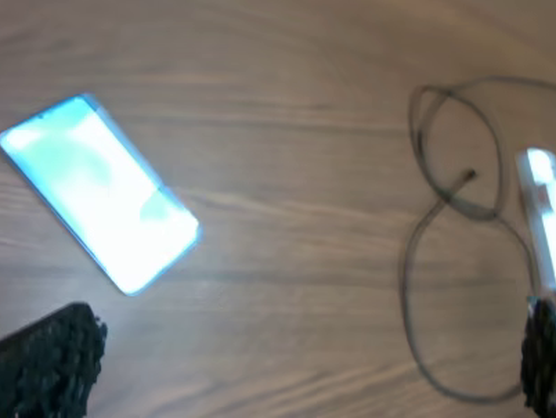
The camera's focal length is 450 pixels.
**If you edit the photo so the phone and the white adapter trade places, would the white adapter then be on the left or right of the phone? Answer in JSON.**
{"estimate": "left"}

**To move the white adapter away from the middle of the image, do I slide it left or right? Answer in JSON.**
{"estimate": "right"}

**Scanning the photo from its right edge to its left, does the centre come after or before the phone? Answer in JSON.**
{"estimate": "before"}

